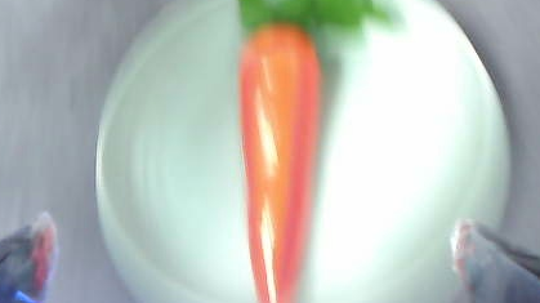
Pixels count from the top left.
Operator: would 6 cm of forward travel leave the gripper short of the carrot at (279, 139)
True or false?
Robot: true
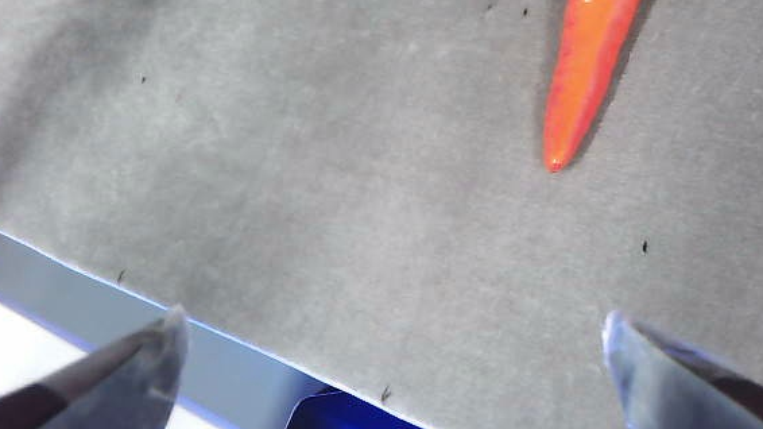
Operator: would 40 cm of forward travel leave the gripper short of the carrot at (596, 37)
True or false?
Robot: false
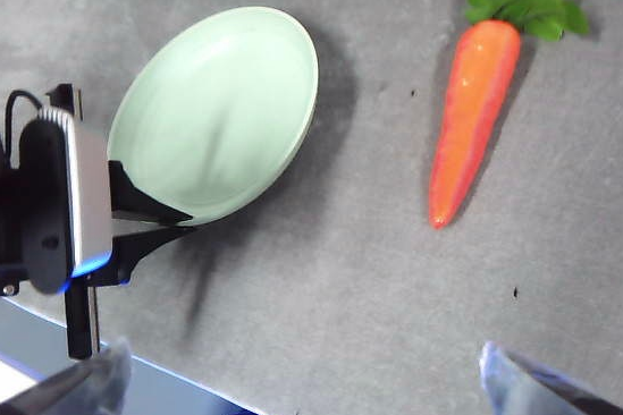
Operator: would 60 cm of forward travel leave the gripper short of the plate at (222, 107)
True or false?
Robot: false
